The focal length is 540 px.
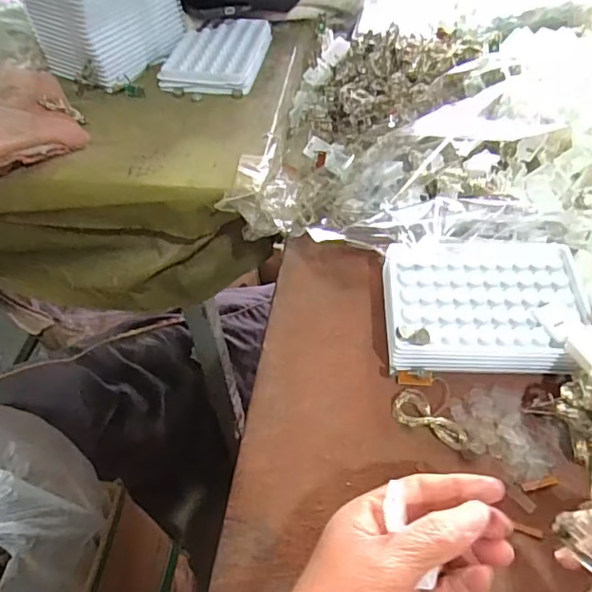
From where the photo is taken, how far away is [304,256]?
44.4cm

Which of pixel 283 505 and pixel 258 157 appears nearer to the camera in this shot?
pixel 283 505

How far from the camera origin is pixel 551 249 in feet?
1.302

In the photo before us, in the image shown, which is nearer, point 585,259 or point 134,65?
point 585,259

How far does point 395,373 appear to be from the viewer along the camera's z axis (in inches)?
14.14

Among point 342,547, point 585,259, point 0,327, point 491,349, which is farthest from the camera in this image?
point 0,327

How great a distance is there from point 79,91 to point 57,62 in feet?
0.161

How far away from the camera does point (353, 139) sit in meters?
0.509

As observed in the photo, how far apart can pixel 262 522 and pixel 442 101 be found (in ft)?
1.277

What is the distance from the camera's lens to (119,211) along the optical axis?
465mm

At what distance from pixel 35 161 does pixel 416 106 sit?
340 mm

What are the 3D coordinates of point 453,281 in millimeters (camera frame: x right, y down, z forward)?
(112, -10, 383)

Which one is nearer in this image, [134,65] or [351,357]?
[351,357]

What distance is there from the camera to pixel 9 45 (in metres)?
0.570

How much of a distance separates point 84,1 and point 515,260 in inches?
17.21

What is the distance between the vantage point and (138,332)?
82.2cm

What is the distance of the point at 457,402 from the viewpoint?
0.352 m

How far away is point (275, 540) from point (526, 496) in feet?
0.482

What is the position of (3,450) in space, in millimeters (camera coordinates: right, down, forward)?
(-225, 119, 415)

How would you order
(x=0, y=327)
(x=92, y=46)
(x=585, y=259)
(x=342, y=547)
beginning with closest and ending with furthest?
(x=342, y=547) → (x=585, y=259) → (x=92, y=46) → (x=0, y=327)

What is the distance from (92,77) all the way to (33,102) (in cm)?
6.3

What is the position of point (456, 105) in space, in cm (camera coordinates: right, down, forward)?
(14.4, -17.1, 48.5)

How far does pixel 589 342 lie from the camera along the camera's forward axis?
328mm
